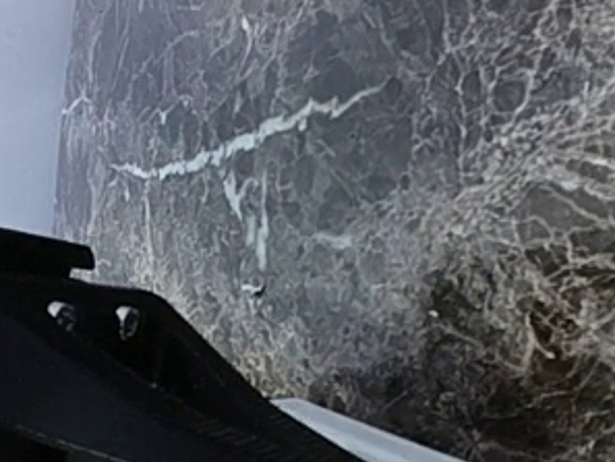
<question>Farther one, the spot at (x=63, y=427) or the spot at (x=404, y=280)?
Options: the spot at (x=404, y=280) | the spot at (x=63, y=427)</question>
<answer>the spot at (x=404, y=280)</answer>
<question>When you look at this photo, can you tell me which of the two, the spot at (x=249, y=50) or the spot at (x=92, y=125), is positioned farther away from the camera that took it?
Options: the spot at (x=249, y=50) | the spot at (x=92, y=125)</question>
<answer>the spot at (x=92, y=125)</answer>
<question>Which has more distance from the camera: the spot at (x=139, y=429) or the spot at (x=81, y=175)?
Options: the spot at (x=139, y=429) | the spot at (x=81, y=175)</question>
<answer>the spot at (x=81, y=175)</answer>
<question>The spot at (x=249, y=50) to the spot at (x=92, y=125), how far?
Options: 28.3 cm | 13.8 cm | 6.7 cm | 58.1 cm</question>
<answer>28.3 cm</answer>
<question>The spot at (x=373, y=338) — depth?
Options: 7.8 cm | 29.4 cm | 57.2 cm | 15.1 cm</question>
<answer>15.1 cm</answer>
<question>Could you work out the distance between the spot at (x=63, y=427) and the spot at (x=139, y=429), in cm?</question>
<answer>1.2 cm</answer>
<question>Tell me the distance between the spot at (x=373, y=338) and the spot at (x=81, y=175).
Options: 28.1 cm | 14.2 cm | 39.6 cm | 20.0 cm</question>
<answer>39.6 cm</answer>
